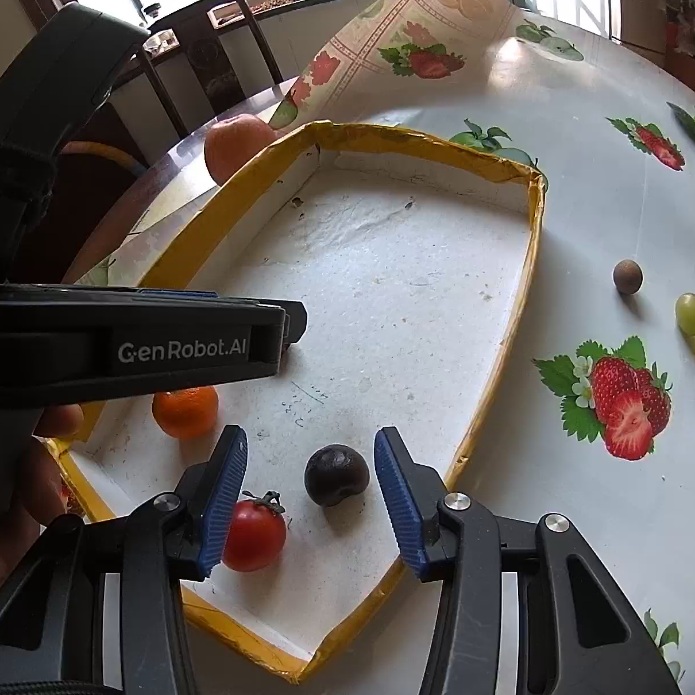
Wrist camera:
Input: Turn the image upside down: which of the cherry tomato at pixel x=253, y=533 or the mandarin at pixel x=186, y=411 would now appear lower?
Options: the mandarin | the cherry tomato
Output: the mandarin
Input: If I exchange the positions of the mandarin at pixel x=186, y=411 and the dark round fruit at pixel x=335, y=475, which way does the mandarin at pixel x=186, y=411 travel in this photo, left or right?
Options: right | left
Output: right
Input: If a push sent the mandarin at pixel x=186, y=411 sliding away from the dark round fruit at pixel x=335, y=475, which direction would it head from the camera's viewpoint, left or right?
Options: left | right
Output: left
